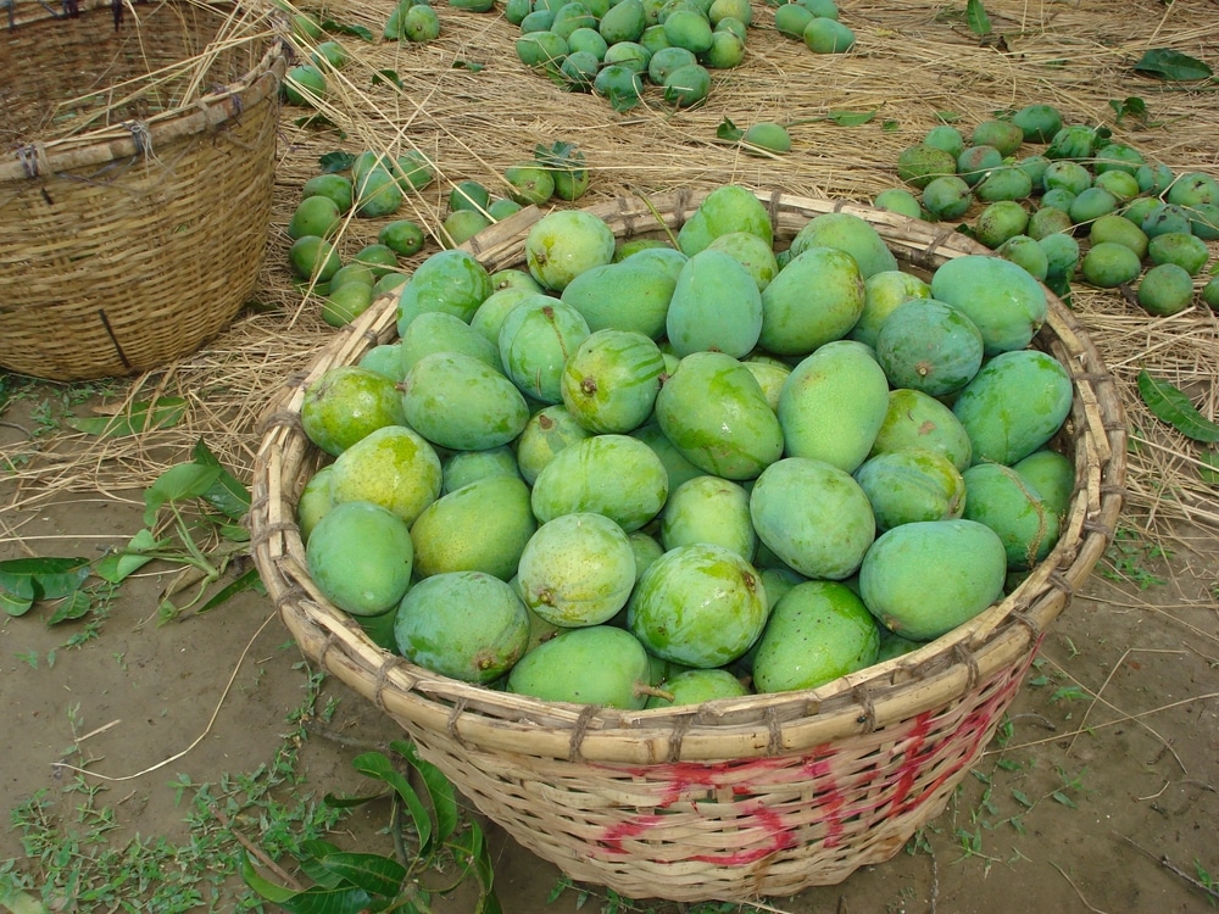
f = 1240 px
which farther the pile of green mangoes at (688, 460) vs the green mango at (933, 577) ... The pile of green mangoes.
the mango at (585, 669) z distance from camera ... 84 centimeters.
depth reading for the basket rim at (725, 714) ... 78 centimeters.
the point at (693, 607) depth ... 84 centimeters.
